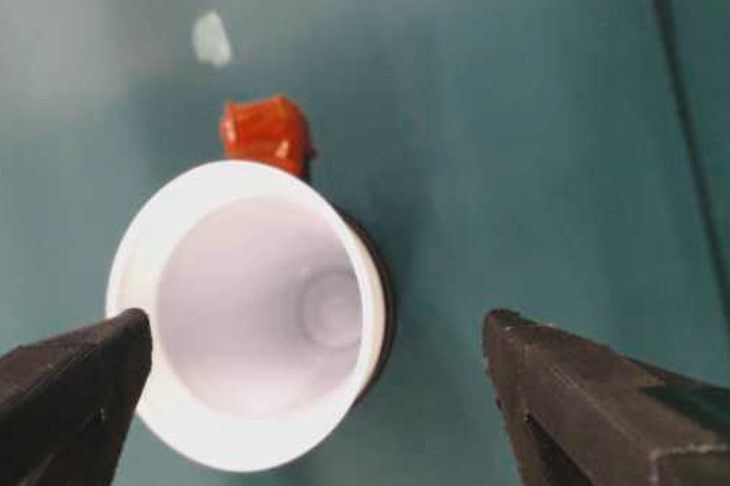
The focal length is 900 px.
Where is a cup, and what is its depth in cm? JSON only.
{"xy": [251, 326], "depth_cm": 29.2}
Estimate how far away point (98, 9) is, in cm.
32.3
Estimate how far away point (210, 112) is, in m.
0.323
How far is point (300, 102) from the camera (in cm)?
32.1
